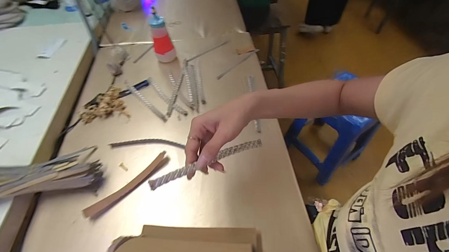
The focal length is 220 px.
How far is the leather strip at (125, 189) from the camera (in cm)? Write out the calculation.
Edges: (84, 217), (166, 157)
True size ≈ 21.0 cm
Size in the image = √((166 - 84)² + (217 - 157)²) = 102 px
Depth = focal length × true size / size in the image = 220 × 21.0 / 102 = 45.3 cm
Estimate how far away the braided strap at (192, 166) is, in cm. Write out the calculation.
Edges: (148, 186), (260, 140)
True size ≈ 17.9 cm
Size in the image = √((260 - 148)² + (186 - 140)²) = 121 px
Depth = focal length × true size / size in the image = 220 × 17.9 / 121 = 32.5 cm
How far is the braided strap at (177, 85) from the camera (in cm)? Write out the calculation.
Edges: (187, 60), (167, 117)
True size ≈ 17.4 cm
Size in the image = √((187 - 167)² + (117 - 60)²) = 60 px
Depth = focal length × true size / size in the image = 220 × 17.4 / 60 = 63.8 cm
